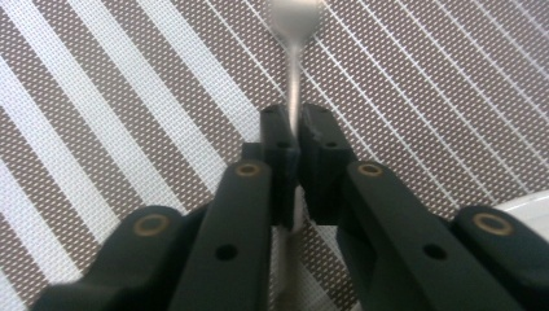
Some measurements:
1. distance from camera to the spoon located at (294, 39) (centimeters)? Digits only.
11.1
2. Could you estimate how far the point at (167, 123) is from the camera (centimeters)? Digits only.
10.9
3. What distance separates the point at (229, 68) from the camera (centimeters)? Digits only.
11.2
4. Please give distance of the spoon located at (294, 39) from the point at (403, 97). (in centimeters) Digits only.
4.9
